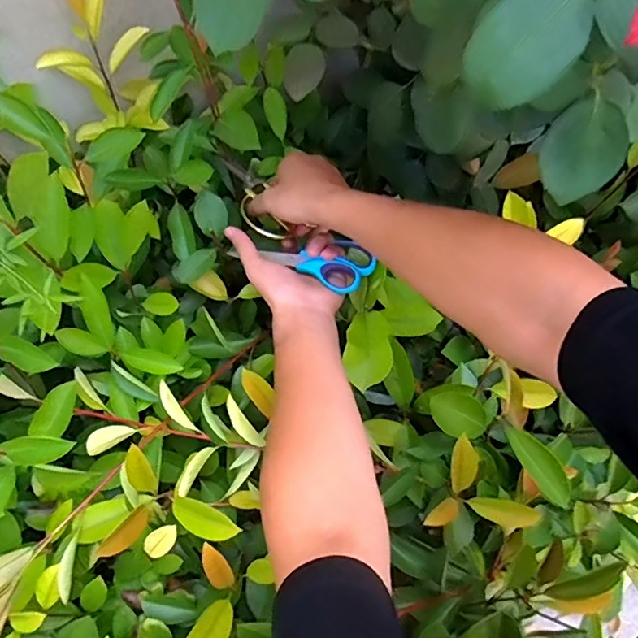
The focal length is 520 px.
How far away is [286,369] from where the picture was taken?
464 millimetres

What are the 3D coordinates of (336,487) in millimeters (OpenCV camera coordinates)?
(12, 118, 358)

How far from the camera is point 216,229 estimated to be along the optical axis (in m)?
0.574

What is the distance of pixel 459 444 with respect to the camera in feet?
1.377

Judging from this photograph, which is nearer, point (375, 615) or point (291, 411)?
point (375, 615)

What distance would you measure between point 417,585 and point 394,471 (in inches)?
4.35

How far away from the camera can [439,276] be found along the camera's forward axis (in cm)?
40.1

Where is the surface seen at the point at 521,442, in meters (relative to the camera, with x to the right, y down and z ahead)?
(0.185, 0.114, 0.476)

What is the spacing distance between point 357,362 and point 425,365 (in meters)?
0.238

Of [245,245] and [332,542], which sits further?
[245,245]

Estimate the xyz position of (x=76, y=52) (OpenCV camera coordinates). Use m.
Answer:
(-0.287, -0.315, 0.620)

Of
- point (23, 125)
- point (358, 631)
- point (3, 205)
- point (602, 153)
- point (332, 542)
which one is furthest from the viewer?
point (23, 125)

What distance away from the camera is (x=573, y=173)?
30.5cm

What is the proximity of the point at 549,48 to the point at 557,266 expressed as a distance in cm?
14.3

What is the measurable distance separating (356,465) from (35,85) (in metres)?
0.608

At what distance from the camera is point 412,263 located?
0.423 metres

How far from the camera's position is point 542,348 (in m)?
0.345

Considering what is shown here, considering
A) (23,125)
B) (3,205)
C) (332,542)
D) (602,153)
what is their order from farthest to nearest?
(23,125), (3,205), (332,542), (602,153)

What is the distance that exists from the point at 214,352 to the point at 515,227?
0.374 meters

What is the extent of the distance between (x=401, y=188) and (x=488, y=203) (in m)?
0.115

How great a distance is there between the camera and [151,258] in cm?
72.8

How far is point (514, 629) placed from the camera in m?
0.402

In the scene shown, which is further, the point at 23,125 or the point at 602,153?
the point at 23,125
